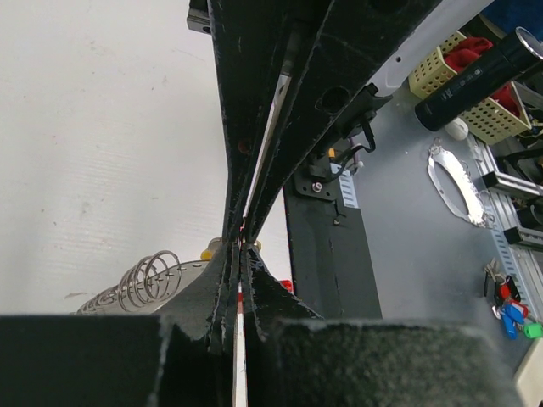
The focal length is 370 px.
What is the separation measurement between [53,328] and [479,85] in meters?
0.799

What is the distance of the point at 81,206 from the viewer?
351 mm

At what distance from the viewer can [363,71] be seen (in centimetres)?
10.3

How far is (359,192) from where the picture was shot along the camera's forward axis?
58.1cm

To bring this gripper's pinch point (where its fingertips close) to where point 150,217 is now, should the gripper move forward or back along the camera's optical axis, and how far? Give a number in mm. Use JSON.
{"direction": "forward", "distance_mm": 234}

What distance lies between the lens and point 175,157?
432mm

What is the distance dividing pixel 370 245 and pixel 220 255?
44.6 centimetres

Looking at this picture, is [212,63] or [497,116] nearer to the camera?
[212,63]

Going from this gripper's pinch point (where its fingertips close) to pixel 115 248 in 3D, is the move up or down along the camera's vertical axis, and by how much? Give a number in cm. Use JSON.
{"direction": "down", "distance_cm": 2.4}

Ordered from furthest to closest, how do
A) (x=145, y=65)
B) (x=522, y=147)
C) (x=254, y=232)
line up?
(x=522, y=147)
(x=145, y=65)
(x=254, y=232)

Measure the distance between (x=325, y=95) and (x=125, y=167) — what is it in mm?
333

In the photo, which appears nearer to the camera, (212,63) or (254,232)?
(254,232)

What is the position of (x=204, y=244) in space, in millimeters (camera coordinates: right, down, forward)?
(-74, 45, 402)

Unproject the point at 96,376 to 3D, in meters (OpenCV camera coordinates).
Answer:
(-0.015, 0.014, 0.029)

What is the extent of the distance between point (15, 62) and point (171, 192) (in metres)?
0.221

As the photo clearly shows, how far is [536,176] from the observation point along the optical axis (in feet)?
10.990

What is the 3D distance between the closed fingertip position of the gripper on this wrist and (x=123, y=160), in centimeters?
29.6

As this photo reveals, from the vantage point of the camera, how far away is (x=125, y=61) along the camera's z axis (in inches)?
18.00

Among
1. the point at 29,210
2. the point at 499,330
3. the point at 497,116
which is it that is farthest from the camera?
the point at 497,116

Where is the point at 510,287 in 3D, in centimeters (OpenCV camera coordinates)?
(41.7, 14.8, 67.2)

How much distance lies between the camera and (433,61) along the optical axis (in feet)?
2.529

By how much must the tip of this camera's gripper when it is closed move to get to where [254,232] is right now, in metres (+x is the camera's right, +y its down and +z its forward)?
(0.006, -0.008, 0.004)

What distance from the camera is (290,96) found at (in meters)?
0.112

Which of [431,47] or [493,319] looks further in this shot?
[493,319]

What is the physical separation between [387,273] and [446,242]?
0.175m

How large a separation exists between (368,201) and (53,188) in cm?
43.4

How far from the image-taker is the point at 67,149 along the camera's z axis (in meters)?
0.368
